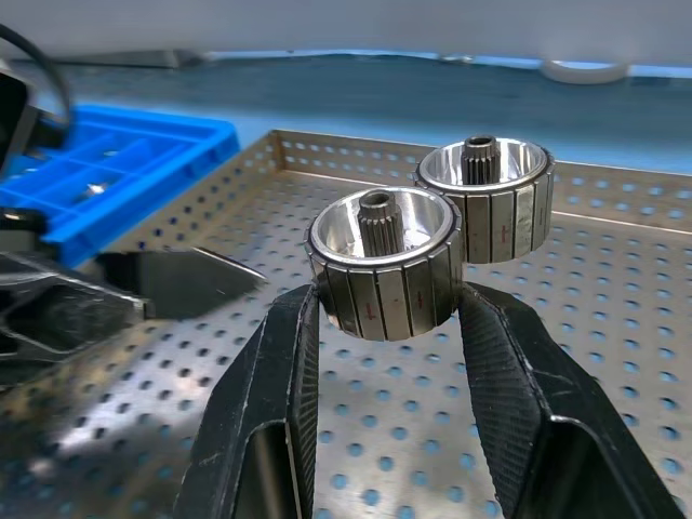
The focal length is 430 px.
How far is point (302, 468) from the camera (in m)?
0.061
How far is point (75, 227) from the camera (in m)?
0.246
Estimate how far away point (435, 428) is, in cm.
18.8
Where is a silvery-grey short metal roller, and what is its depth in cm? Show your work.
Location: (498, 178)
Edges: (465, 141), (535, 249)
Apparent size = √((535 - 465)² + (249 - 141)²) = 129 px
Actual size ≈ 3.4 cm
Distance = focal length · actual size / apparent size = 430 · 3.4 / 129 = 11.3 cm
